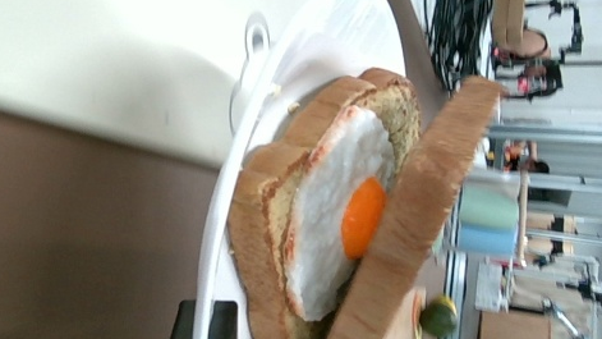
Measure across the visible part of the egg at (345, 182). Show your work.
True span ≈ 8.4 cm
Edges: (299, 315), (371, 111)
Span in pixels = √((371 - 299)² + (315 - 111)²) = 216 px
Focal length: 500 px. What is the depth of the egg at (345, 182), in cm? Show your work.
Distance = focal length × true span / span in pixels = 500 × 8.4 / 216 = 19.4 cm
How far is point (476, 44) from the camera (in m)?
1.140
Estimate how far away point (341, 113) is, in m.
0.186
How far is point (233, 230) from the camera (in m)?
0.167
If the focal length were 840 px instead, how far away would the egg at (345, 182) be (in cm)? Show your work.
Distance = focal length × true span / span in pixels = 840 × 8.4 / 216 = 32.7 cm
